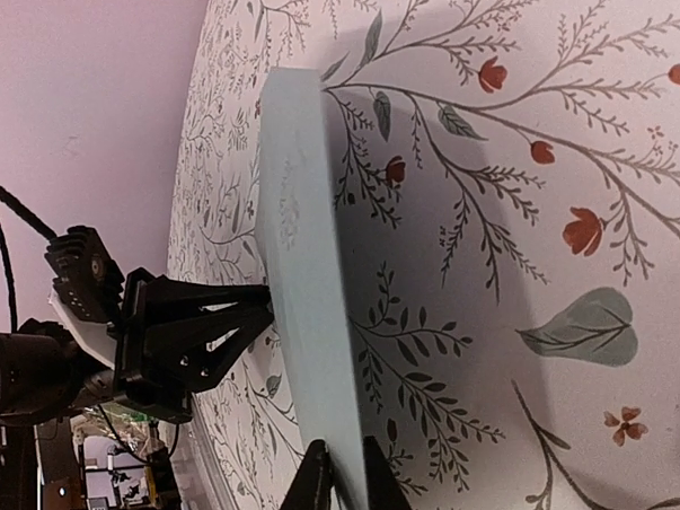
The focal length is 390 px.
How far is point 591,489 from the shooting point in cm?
7.3

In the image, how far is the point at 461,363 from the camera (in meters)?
0.116

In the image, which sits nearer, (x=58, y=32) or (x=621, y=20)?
(x=621, y=20)

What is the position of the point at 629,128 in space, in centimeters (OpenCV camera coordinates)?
(6.9, -3.0, 7.0)

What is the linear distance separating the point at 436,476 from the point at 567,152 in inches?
4.52

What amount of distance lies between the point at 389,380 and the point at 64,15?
2.398ft

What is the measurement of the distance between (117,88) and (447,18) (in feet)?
2.115

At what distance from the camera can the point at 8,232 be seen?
0.526 meters

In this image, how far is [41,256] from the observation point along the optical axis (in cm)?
57.5

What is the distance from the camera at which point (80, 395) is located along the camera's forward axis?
0.764ft

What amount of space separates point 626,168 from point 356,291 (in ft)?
0.384

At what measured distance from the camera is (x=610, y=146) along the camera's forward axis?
75 mm

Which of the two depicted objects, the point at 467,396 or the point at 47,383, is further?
the point at 47,383

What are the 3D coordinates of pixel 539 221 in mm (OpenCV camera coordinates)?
(54, -9, 94)

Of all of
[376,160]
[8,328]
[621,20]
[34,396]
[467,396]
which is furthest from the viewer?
[8,328]

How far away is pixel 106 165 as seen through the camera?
23.44 inches

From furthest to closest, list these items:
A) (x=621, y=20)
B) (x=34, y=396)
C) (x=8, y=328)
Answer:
(x=8, y=328)
(x=34, y=396)
(x=621, y=20)

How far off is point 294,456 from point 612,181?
8.80 inches

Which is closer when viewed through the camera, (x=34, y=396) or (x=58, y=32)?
(x=34, y=396)

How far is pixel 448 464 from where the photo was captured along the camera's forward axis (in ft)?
0.384

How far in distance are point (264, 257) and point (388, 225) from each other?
0.128 metres

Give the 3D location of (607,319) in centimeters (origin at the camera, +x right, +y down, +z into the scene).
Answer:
(6.4, 1.6, 7.6)

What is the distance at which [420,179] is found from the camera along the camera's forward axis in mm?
133
